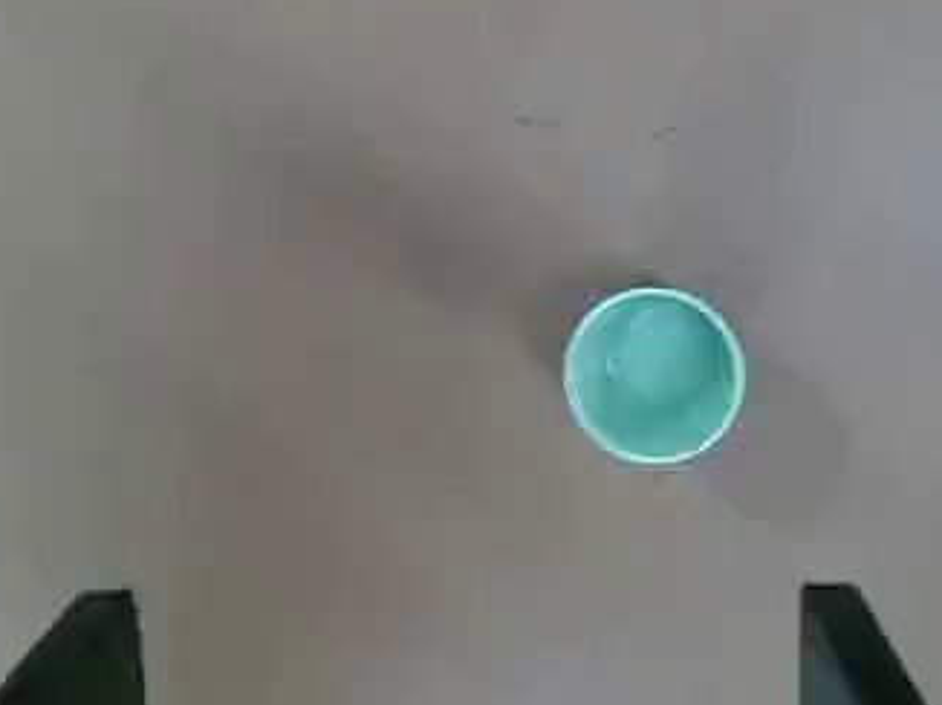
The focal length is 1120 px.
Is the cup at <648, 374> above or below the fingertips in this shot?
Above.

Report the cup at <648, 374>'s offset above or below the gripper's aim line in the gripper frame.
Down by 7.9 centimetres.

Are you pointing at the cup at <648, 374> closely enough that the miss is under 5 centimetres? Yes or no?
No.

